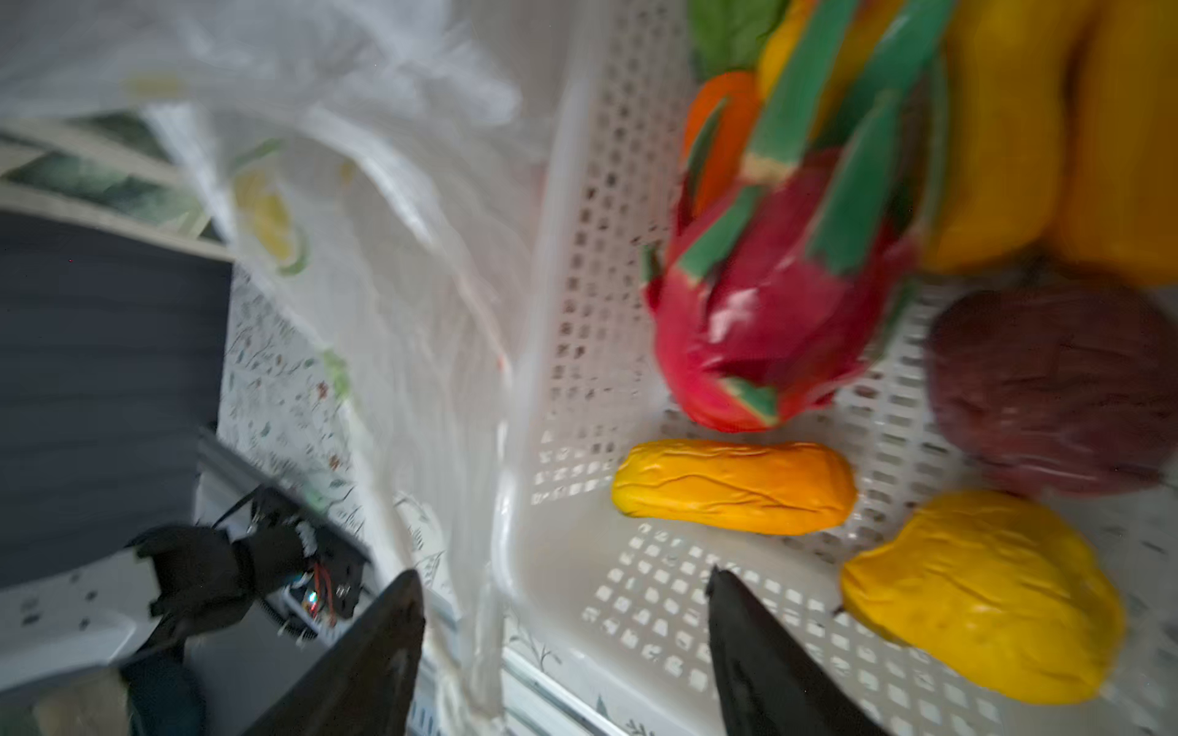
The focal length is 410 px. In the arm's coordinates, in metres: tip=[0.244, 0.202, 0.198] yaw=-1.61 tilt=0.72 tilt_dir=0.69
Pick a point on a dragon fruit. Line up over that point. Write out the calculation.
Dragon fruit: pixel (764, 319)
Where the gripper would land: (698, 474)
Offset right in the picture ≈ 0.037 m
Offset up in the picture ≈ 0.068 m
Picture right, in the arm's axes = (cos(yaw), sin(yaw)) = (cos(-1.61), sin(-1.61)) = (-0.039, -0.999)
Picture up, in the arm's axes = (-sin(yaw), cos(yaw)) = (0.999, -0.039)
Move = offset right * picture right + offset up * picture up = 0.037 * (-0.039, -0.999) + 0.068 * (0.999, -0.039) = (0.066, -0.040) m
New position = tip + move = (0.244, 0.202) + (0.066, -0.040) = (0.310, 0.162) m
Length of the move = sqrt(0.066^2 + (-0.040)^2) = 0.077 m
Lined up before moving (within 0.02 m)? 0.077 >= 0.02, so no
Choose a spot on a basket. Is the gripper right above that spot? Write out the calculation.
Basket: pixel (574, 255)
Where the gripper would land: (698, 474)
Offset right in the picture ≈ -0.045 m
Offset up in the picture ≈ 0.102 m
Picture right, in the arm's axes = (cos(yaw), sin(yaw)) = (cos(-1.61), sin(-1.61)) = (-0.039, -0.999)
Picture up, in the arm's axes = (-sin(yaw), cos(yaw)) = (0.999, -0.039)
Move = offset right * picture right + offset up * picture up = -0.045 * (-0.039, -0.999) + 0.102 * (0.999, -0.039) = (0.104, 0.041) m
New position = tip + move = (0.244, 0.202) + (0.104, 0.041) = (0.348, 0.243) m
Length of the move = sqrt(0.104^2 + 0.041^2) = 0.112 m
Lined up (within 0.02 m)? 0.112 >= 0.02, so no
